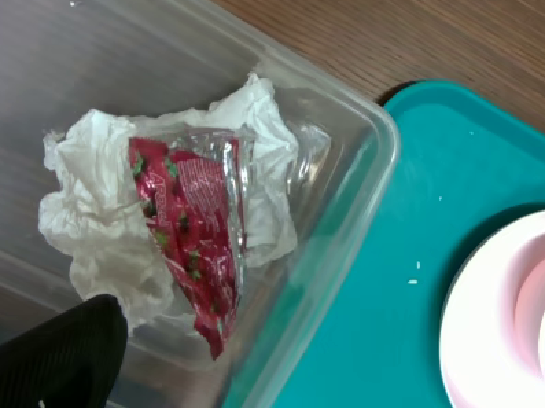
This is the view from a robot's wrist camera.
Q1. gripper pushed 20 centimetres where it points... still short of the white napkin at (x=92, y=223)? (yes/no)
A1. No.

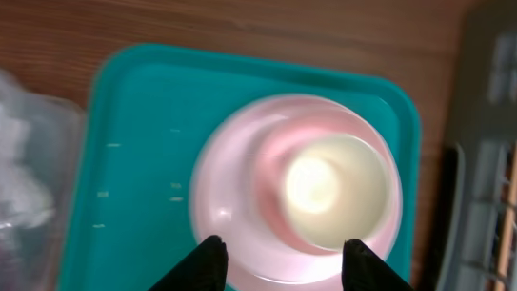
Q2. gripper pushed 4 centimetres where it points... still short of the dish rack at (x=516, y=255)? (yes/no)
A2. Yes.

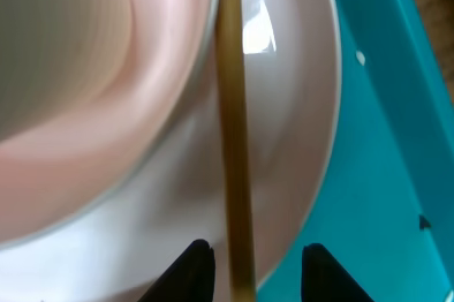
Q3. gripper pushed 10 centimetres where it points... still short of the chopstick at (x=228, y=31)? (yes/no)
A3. No.

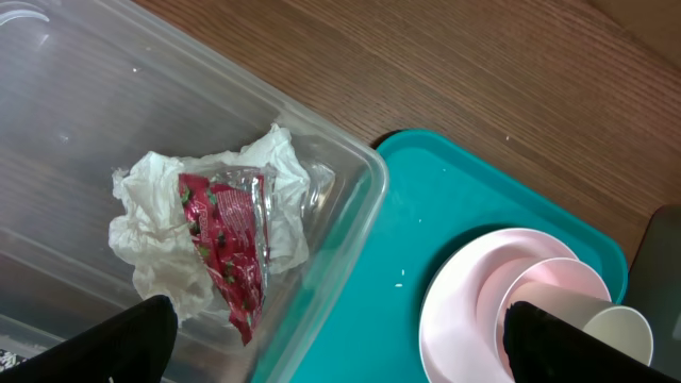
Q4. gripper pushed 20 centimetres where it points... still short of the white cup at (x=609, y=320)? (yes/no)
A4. No.

